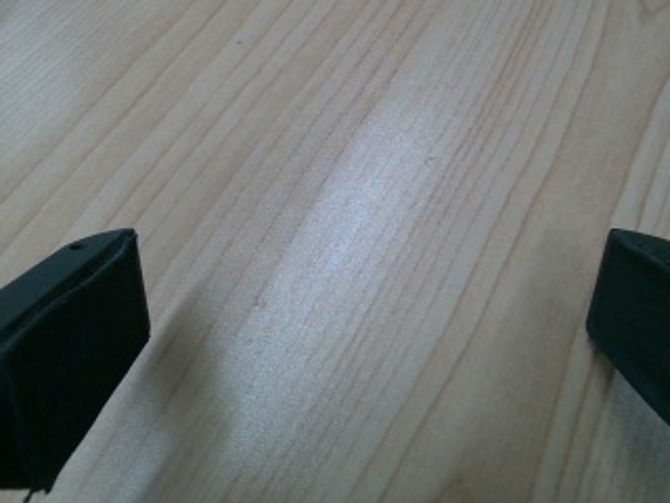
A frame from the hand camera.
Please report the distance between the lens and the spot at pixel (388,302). 103 mm
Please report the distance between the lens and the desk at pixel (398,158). 119 mm
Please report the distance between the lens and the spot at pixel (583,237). 106 mm
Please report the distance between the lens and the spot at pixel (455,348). 98 mm
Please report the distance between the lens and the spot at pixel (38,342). 59 mm
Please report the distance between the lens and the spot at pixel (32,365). 58 mm
